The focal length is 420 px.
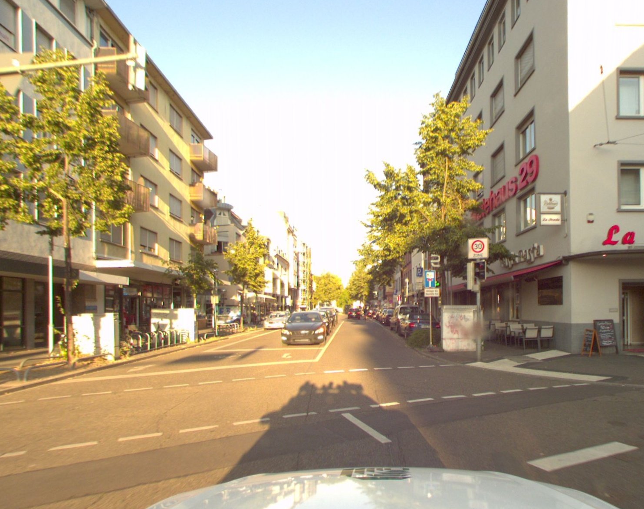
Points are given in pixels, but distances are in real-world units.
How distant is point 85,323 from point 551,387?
1380cm

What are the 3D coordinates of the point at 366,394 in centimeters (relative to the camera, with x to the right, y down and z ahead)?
(78, 240, 701)

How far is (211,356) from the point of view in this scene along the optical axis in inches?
573

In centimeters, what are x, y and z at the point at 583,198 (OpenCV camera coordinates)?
(869, -185, 1340)

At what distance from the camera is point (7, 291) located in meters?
16.6

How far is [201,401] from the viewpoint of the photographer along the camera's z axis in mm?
7254

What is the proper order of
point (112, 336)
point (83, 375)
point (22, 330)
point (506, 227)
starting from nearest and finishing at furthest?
point (83, 375) < point (112, 336) < point (22, 330) < point (506, 227)

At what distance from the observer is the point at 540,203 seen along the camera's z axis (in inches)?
543

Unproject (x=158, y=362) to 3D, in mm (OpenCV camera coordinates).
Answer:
(-5135, 3425, 13750)

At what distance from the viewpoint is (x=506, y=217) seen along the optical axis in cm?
1934

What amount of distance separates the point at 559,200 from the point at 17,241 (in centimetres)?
1965

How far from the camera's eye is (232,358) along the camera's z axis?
13.3 metres

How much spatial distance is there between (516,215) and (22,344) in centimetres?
2055

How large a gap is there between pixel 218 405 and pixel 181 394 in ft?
4.69

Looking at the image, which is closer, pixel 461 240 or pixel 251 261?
pixel 461 240

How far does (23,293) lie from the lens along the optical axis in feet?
56.7

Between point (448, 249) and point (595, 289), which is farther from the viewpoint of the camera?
point (448, 249)

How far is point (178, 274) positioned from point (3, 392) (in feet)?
60.2

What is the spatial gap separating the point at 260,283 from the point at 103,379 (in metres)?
23.7

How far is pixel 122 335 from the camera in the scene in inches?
604

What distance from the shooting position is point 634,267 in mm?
12953

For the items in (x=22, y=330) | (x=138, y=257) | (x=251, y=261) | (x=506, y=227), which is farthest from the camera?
(x=251, y=261)

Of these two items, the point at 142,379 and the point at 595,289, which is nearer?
the point at 142,379
